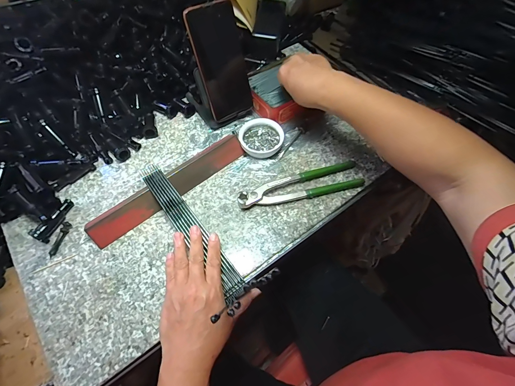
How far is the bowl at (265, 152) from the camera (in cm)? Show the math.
Edge pixels: (237, 136), (284, 136)
Actual span parallel to the image plane ≈ 8.0 cm
Apparent span = 284 - 237 = 47 px
Focal length ≈ 280 px
Distance from the camera = focal length * actual span / apparent span = 280 * 8.0 / 47 = 47.7 cm
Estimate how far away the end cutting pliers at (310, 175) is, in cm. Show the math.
Edge pixels: (237, 202), (355, 165)
Actual span parallel to the image plane ≈ 19.1 cm
Apparent span = sqrt((355 - 237)^2 + (202 - 165)^2) = 124 px
Distance from the camera = focal length * actual span / apparent span = 280 * 19.1 / 124 = 43.1 cm
